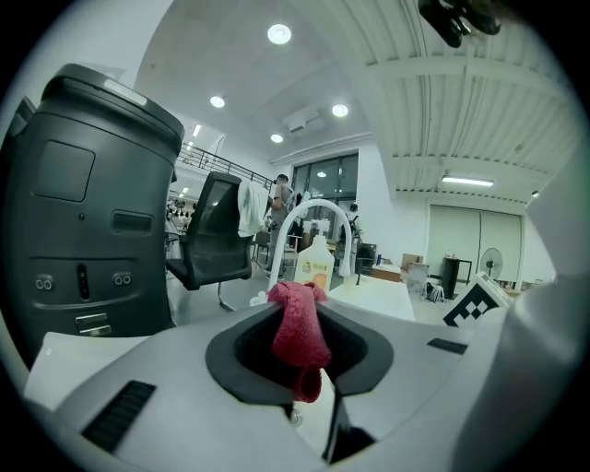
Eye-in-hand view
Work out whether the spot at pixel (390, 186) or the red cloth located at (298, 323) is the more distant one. The spot at pixel (390, 186)
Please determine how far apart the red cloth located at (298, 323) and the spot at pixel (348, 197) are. 5.5 m
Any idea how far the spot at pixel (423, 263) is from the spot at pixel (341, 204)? 3.4 m
